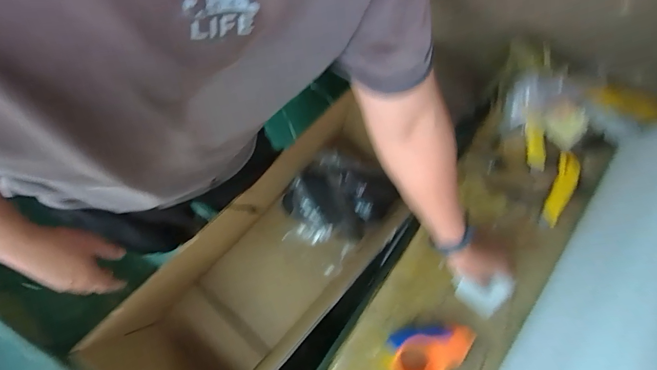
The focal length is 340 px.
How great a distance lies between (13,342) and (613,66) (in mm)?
1317

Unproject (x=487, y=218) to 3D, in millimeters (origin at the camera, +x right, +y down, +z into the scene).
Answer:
(310, 66, 654)

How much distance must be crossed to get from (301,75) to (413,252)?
45.5cm

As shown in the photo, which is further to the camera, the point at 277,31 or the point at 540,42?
the point at 540,42

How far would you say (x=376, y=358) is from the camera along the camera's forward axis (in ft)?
2.021

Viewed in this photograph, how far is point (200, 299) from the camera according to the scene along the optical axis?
954 millimetres

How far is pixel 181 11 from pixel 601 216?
1.077 m

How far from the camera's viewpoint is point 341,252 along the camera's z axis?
2.979 ft

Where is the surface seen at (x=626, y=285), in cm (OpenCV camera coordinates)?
(79.4, 26.8, 89.1)

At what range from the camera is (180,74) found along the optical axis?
0.852 ft

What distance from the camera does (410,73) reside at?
0.317 meters

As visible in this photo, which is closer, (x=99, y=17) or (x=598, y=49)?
(x=99, y=17)

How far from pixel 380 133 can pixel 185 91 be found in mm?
225

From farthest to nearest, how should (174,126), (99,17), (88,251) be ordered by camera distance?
(88,251) → (174,126) → (99,17)

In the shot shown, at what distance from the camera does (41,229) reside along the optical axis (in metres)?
0.426

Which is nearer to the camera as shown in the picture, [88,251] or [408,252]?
[88,251]

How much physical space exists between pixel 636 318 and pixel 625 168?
42.8cm

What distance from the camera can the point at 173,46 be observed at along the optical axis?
230 millimetres

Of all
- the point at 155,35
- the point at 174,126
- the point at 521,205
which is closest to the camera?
the point at 155,35

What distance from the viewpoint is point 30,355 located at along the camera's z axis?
0.666 meters

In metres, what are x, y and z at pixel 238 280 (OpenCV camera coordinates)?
(-0.257, 0.274, 0.963)

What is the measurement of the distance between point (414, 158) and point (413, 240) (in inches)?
11.07

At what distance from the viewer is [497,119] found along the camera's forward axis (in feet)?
2.218
